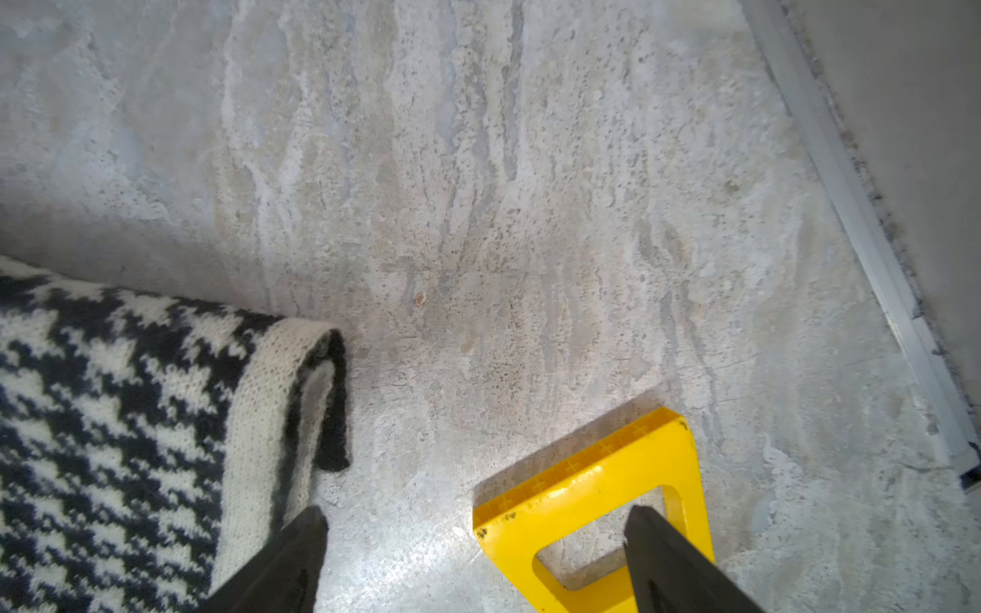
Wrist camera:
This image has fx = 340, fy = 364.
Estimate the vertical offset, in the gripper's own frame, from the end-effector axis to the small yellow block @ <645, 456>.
2.2 centimetres down
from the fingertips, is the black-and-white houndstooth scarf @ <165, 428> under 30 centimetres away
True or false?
true
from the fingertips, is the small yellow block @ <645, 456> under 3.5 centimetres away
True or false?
false
